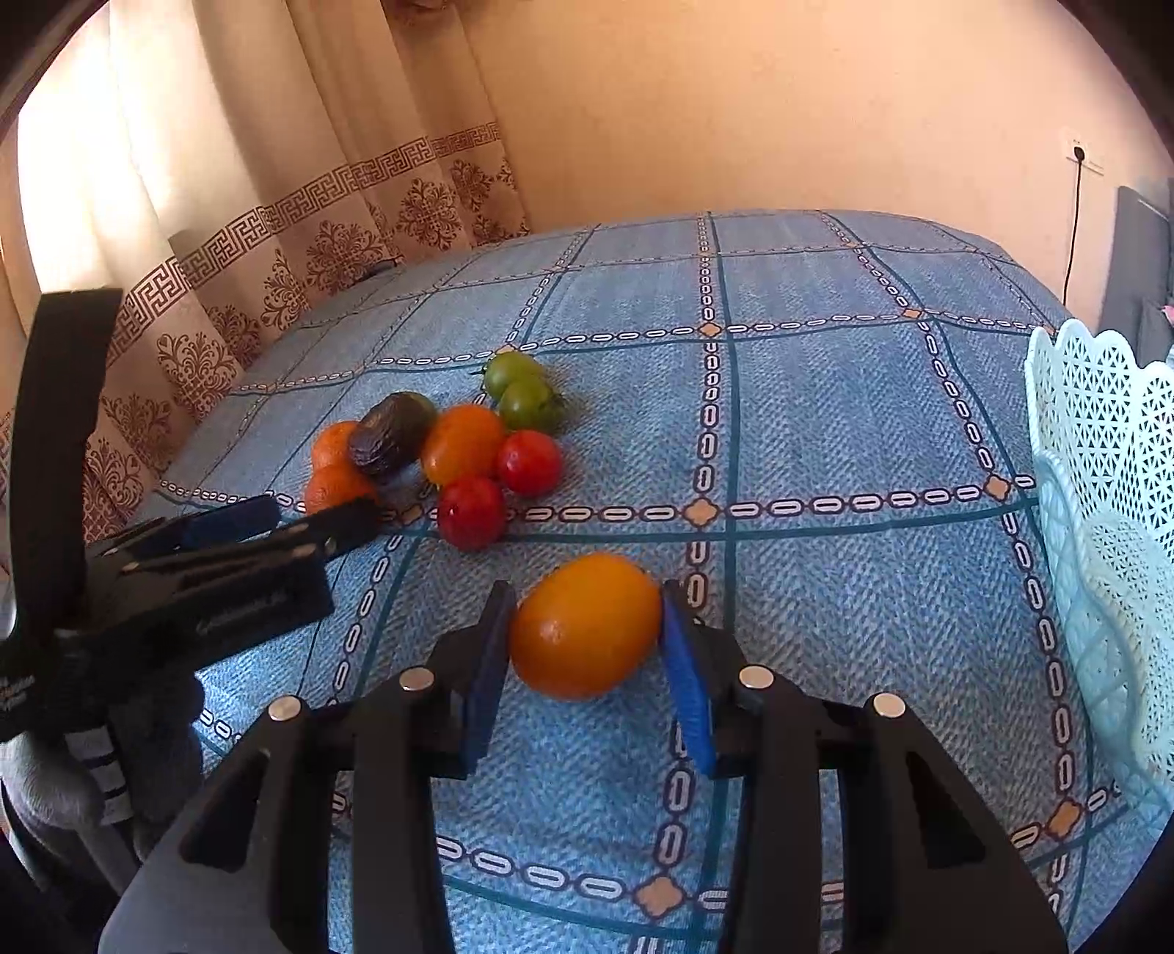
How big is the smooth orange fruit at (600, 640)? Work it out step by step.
Physical span ≈ 3.4 cm
Edge pixels: (536, 586), (635, 670)
Span in pixels = √((635 - 536)² + (670 - 586)²) = 130 px
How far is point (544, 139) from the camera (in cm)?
84.4
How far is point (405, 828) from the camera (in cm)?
4.3
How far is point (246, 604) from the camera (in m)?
0.092
